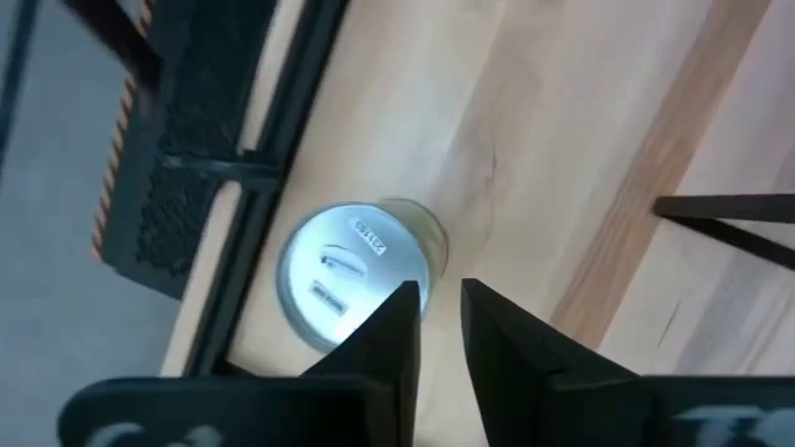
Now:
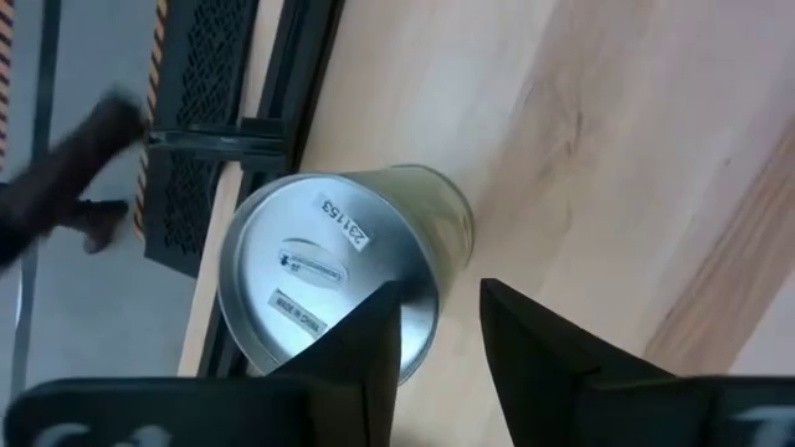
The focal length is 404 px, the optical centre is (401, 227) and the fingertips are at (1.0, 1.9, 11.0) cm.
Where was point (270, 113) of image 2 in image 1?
[265, 147]
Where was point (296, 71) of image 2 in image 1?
[287, 116]
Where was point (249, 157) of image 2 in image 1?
[247, 178]
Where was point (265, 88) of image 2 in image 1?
[263, 126]
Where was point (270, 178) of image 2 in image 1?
[261, 196]
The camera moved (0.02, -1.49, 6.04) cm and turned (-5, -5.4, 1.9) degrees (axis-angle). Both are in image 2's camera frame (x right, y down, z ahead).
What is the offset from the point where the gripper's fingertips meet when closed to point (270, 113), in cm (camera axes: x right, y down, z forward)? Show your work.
Same point in image 1: (265, 147)
Lens distortion: small
Without the rotation = (265, 147) rotated by (5, 5.4, -1.9) degrees = (301, 116)
Disparity in x = 301 - 270 = 31 px
Pixels from centre = 301 - 401 = -100 px
Depth = (focal length * move right - pixels from centre * move ahead) / disparity = (404 * 0.02 - (-100) * 6.04) / 31 = (8.08 - (-604)) / 31 = 612.08 / 31 = 19.7 cm
Right of the camera = (x - centre x) * depth / focal length = (270 - 401) * 19.7 / 404 = -6.4 cm
Down from the camera = (y - centre y) * depth / focal length = (113 - 227) * 19.7 / 404 = -5.6 cm
From the fingertips = (right, down, depth) - fingertips = (-6.4, -5.6, 19.7) - (1.0, 1.9, 11.0) = (-7.4, -7.5, 8.7) cm
Is that point where the fingertips would close? no
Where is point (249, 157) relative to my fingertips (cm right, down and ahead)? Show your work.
Same point in image 1: (247, 178)
Lens distortion: small
Without the rotation = (247, 178) rotated by (5, 5.4, -1.9) degrees = (285, 148)
Disparity in x = 285 - 249 = 36 px
Pixels from centre = 285 - 401 = -116 px
Depth = (focal length * move right - pixels from centre * move ahead) / disparity = (404 * 0.02 - (-116) * 6.04) / 36 = (8.08 - (-700.64)) / 36 = 708.72 / 36 = 19.7 cm
Right of the camera = (x - centre x) * depth / focal length = (249 - 401) * 19.7 / 404 = -7.4 cm
Down from the camera = (y - centre y) * depth / focal length = (157 - 227) * 19.7 / 404 = -3.4 cm
From the fingertips = (right, down, depth) - fingertips = (-7.4, -3.4, 19.7) - (1.0, 1.9, 11.0) = (-8.4, -5.3, 8.7) cm
Is that point where the fingertips would close? no
